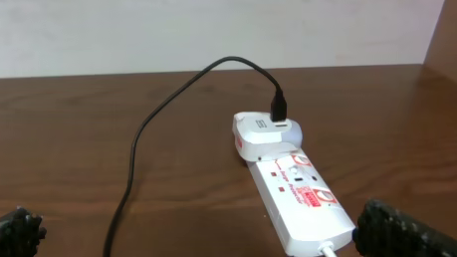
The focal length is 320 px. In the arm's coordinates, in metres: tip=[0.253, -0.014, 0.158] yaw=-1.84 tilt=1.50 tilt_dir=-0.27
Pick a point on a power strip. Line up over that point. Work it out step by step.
Power strip: pixel (313, 223)
Where the gripper would land: below the image
Error right in the image ≈ 0.108 m
Error up in the image ≈ 0.135 m
Image right, in the arm's axes = (cos(yaw), sin(yaw)) = (cos(-1.84), sin(-1.84)) = (-0.266, -0.964)
Image up, in the arm's axes = (-sin(yaw), cos(yaw)) = (0.964, -0.266)
Move = error right × image right + error up × image up = 0.108 × (-0.266, -0.964) + 0.135 × (0.964, -0.266) = (0.101, -0.140) m
Target = tip + move = (0.253, -0.014) + (0.101, -0.140) = (0.354, -0.154) m
Distance to move = √(0.101² + (-0.140)²) = 0.173 m
Lined up before moving (within 0.02 m)? 0.173 ≥ 0.02, so no
